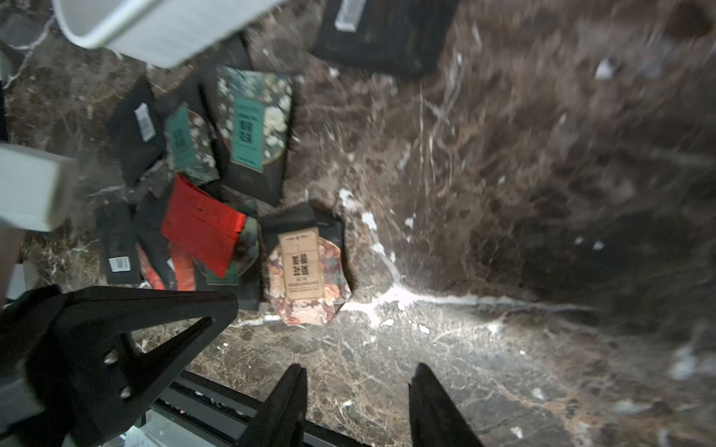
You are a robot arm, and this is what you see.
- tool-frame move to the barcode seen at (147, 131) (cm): left 21.8, up 5.6, forward 21.2
